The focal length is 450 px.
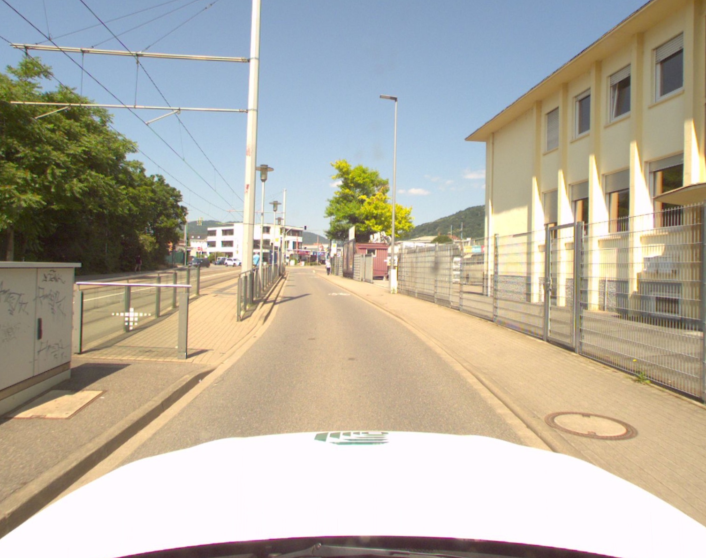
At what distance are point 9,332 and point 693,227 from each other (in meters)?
12.0

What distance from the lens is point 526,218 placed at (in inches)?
673

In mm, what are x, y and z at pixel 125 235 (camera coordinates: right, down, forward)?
(-23576, -4468, 46584)

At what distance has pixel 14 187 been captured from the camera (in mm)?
21089

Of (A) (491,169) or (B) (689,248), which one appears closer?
(B) (689,248)

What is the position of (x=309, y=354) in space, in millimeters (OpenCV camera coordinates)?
(-696, 1195, 7361)

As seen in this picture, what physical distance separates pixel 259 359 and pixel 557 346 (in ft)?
16.4

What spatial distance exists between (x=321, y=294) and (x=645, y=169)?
44.1ft

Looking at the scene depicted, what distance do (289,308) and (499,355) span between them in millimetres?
8422

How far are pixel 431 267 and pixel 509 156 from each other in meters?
6.06

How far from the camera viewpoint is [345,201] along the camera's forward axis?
53406 millimetres

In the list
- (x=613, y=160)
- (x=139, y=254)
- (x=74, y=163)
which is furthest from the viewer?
(x=139, y=254)

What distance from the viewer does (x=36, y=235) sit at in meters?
25.3

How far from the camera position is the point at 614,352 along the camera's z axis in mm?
6486

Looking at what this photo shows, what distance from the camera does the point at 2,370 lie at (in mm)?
3941

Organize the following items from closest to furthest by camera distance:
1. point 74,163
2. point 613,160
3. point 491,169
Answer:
point 613,160 < point 491,169 < point 74,163

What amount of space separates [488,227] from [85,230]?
28.0m

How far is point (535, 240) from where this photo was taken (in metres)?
16.1

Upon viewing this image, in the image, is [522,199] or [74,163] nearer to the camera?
[522,199]

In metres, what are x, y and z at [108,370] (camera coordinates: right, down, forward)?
(-3.06, 1.13, 5.70)

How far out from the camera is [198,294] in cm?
1491

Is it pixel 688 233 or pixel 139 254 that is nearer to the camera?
pixel 688 233

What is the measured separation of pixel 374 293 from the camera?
66.7 feet
